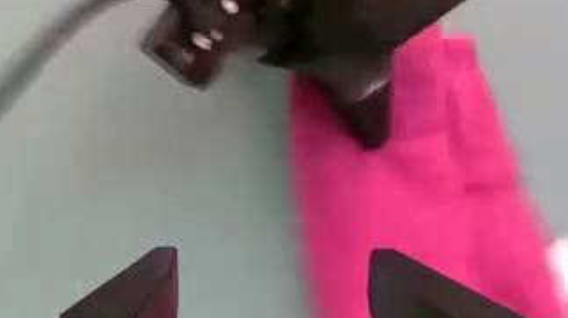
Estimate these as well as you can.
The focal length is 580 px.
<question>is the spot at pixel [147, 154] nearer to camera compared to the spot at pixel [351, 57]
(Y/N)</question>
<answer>N</answer>
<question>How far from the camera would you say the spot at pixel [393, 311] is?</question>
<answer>The depth is 9.3 centimetres.</answer>
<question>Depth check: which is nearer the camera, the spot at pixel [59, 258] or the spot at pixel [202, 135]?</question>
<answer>The spot at pixel [59, 258] sits closer.</answer>
